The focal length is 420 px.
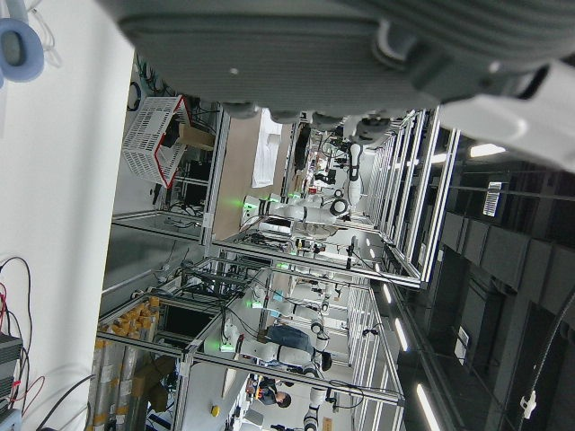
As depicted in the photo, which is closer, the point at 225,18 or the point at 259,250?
the point at 225,18

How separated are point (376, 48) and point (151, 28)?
51 mm

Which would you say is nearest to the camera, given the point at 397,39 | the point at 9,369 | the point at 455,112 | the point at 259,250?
the point at 397,39

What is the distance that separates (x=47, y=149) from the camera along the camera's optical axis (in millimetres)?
890

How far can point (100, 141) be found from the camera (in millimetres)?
984

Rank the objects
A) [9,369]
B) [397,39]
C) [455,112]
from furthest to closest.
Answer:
[9,369] > [455,112] > [397,39]

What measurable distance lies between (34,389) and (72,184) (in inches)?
18.89

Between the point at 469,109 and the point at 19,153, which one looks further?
the point at 19,153

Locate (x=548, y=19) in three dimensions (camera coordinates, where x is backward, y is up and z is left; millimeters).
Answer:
(-72, 34, -45)

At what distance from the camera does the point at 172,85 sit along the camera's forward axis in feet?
0.388

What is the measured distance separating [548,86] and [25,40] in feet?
2.823

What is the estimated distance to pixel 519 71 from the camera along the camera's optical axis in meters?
0.084

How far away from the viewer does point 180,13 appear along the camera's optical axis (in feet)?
0.300

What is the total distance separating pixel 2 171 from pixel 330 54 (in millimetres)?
932

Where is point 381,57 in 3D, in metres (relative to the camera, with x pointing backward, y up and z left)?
(-0.093, 0.035, -0.021)

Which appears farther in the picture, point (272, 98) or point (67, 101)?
point (67, 101)

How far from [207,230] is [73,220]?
95.3cm

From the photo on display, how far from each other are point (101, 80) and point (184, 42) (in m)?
0.989

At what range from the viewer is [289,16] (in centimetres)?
8.7

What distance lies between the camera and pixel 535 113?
0.100 metres

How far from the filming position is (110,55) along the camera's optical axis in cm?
96.5

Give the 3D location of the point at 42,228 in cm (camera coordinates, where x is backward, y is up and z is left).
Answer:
(-91.3, -3.3, 54.2)

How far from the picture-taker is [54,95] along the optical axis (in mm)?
882
